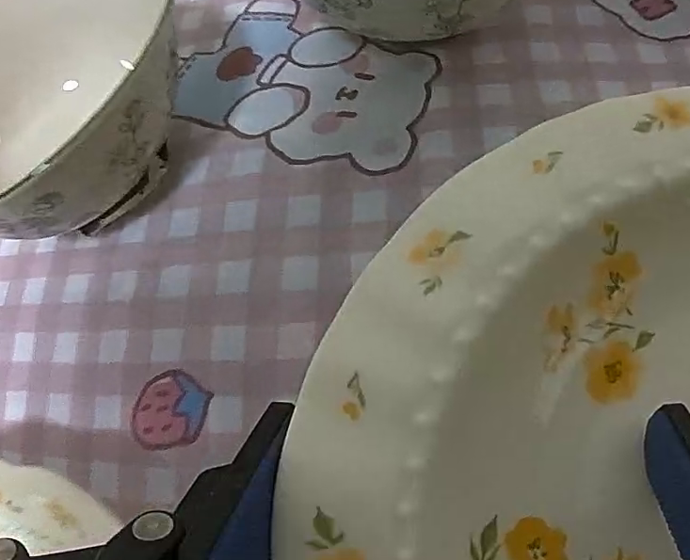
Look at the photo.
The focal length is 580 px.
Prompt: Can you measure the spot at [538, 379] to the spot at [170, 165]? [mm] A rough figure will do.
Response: ~179 millimeters

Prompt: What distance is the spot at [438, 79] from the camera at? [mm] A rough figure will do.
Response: Close to 224 millimeters.

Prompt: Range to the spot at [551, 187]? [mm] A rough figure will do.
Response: Maybe 114 millimeters.

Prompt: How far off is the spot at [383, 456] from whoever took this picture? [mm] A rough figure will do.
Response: It's roughly 99 millimeters from the lens.

